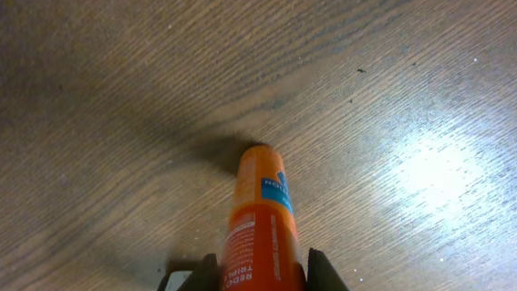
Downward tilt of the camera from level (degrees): 75 deg
